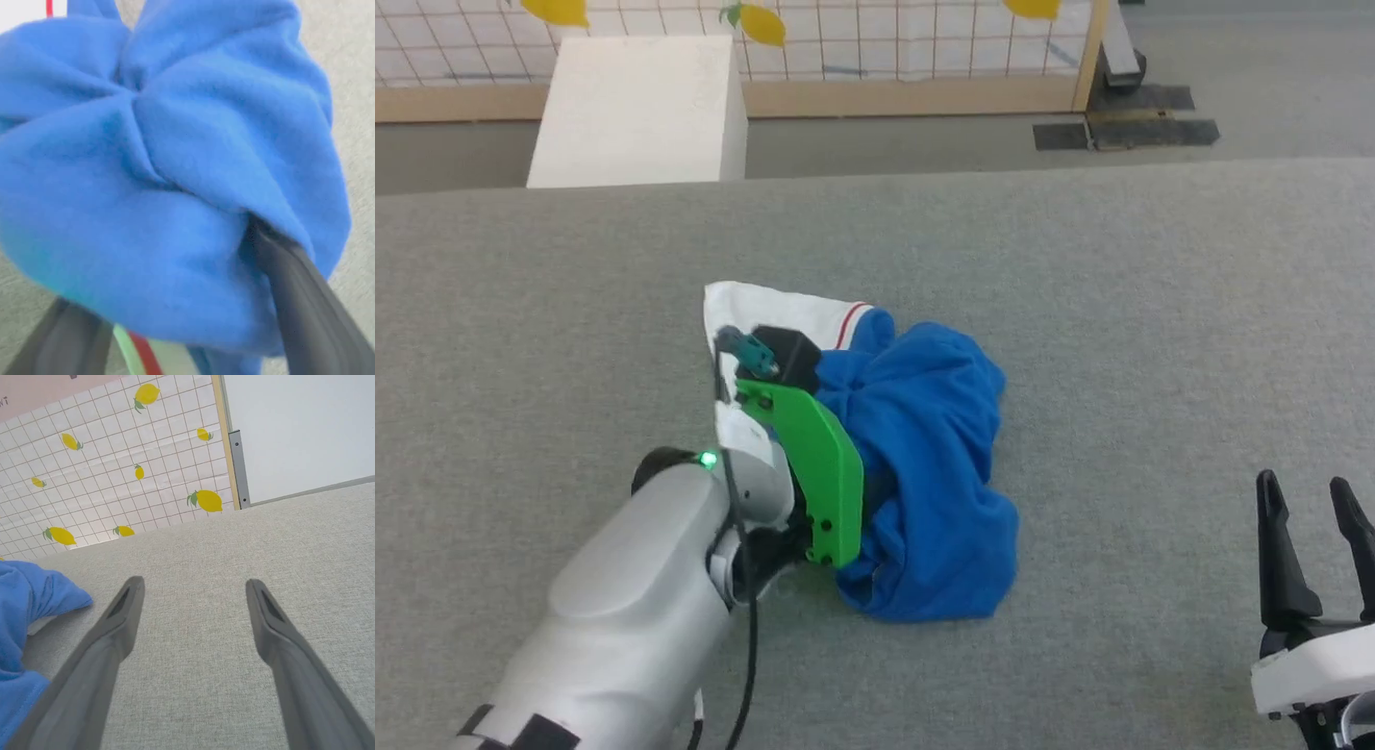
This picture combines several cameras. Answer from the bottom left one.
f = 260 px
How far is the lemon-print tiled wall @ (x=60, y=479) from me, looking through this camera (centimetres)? Approximately 86.9 centimetres.
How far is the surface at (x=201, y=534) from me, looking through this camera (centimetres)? Approximately 36.6 centimetres.
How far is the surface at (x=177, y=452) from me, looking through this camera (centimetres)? Approximately 80.8 centimetres.
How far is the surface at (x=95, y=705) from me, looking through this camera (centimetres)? Approximately 6.3 centimetres.
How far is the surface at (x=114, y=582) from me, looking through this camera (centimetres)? Approximately 31.0 centimetres.
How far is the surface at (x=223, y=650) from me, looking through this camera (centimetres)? Approximately 19.7 centimetres.
